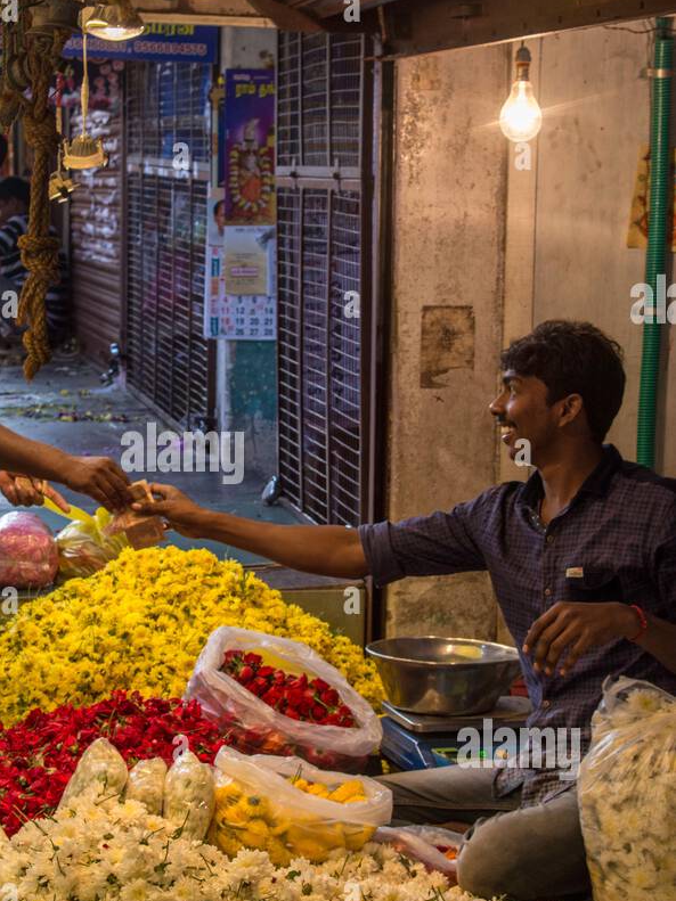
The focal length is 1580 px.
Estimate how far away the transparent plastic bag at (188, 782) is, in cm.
350.6
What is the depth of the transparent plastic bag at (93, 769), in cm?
368.9
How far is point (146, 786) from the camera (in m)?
3.62
